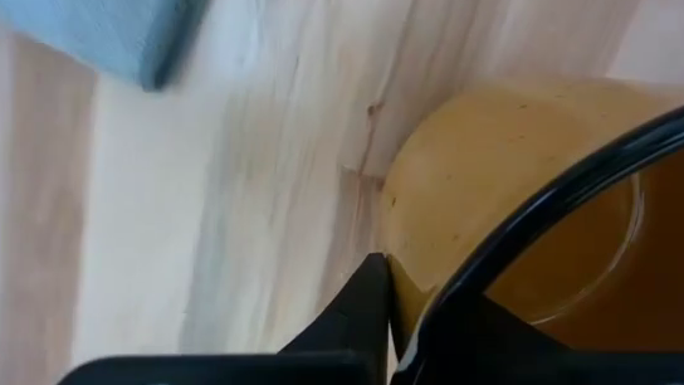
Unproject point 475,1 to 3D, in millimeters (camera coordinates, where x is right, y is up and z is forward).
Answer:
(47, 67, 142)

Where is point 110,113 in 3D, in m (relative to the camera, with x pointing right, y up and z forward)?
(-0.085, 0.029, 0.154)

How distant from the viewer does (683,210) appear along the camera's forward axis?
0.137m

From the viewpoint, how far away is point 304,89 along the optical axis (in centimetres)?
15.2

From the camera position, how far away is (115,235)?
0.559 ft

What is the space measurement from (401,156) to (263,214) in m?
0.061

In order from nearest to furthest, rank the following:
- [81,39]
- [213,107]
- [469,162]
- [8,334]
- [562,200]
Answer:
[562,200]
[469,162]
[81,39]
[213,107]
[8,334]

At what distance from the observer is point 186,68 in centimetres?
14.9

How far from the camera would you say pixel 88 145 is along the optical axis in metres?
0.158

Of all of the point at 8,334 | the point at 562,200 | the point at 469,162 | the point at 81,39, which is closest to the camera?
the point at 562,200

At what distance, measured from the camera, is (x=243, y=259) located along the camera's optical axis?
17.5cm

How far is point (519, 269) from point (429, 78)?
0.081 m

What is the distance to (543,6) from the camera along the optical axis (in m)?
0.143

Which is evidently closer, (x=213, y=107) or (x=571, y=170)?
(x=571, y=170)

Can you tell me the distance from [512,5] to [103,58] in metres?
0.139

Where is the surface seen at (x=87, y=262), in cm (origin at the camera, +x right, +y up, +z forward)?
(-10.7, -2.9, 17.4)

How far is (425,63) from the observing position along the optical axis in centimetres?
14.9

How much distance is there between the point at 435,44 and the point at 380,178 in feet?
0.176

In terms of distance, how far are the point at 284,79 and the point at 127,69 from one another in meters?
0.051

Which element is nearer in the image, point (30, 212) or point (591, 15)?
point (591, 15)

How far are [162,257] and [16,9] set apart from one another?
97 mm

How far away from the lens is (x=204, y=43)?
146 mm

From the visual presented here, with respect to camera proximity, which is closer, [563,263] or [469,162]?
[469,162]
